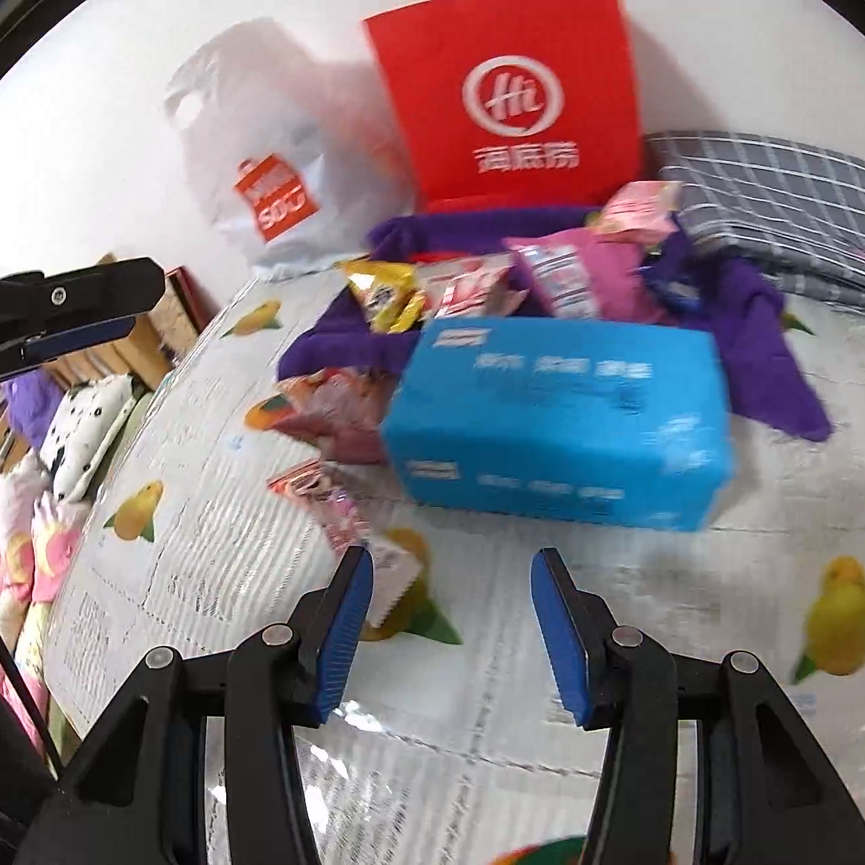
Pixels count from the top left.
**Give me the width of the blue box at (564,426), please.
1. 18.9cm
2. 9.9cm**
2

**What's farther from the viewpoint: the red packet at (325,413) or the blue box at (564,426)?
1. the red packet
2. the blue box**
1

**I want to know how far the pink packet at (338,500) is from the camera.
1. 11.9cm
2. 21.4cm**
2

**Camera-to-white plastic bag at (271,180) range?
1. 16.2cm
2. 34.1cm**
2

